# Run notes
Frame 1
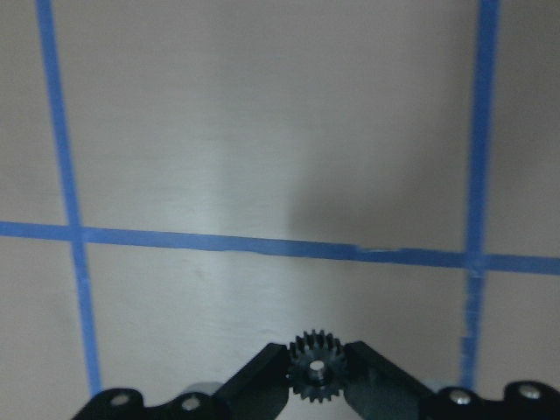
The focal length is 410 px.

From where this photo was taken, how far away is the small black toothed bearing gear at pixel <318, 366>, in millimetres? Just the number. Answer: 131
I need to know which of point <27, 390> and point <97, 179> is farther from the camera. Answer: point <27, 390>
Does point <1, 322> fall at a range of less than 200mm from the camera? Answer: No.
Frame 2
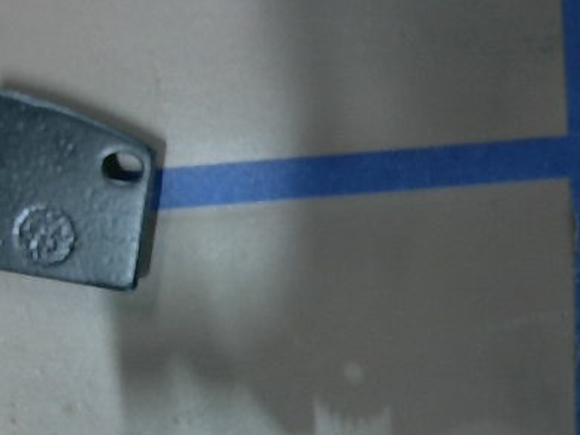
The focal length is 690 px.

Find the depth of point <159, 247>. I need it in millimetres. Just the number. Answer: 169
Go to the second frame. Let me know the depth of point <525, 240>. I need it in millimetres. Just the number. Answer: 169
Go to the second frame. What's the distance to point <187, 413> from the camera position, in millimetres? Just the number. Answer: 175
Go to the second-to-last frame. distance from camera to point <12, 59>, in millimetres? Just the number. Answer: 240
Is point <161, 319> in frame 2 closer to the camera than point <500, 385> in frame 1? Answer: Yes.
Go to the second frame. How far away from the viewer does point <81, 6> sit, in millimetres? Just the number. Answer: 162
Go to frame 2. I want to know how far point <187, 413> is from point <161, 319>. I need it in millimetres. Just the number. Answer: 25
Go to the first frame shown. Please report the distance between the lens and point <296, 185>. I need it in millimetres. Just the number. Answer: 233
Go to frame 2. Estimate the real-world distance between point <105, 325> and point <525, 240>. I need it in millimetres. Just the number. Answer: 106
